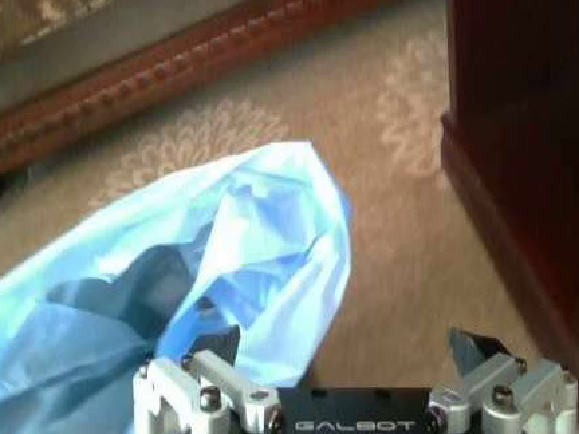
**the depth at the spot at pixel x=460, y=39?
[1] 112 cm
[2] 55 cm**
2

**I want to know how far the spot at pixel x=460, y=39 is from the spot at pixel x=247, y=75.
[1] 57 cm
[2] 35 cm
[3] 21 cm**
1

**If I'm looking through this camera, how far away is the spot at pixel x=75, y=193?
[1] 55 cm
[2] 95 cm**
2

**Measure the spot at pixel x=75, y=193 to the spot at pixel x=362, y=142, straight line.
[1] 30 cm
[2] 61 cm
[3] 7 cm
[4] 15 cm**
2

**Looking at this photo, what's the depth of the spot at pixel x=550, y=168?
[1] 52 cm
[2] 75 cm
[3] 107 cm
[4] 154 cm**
1

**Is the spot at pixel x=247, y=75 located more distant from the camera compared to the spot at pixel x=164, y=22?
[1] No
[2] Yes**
2

